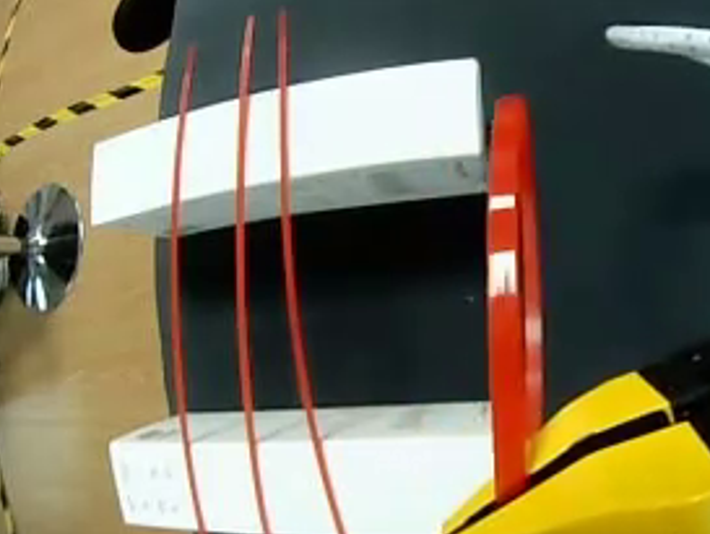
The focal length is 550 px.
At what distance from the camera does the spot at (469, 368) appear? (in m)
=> I'd say 0.397 m.
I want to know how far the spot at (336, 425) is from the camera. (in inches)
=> 14.0 in from the camera.
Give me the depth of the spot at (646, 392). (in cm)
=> It's 8.6 cm away.
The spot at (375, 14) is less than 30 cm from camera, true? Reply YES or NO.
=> NO
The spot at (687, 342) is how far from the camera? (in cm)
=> 35.3 cm or so.
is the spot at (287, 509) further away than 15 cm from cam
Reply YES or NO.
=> YES
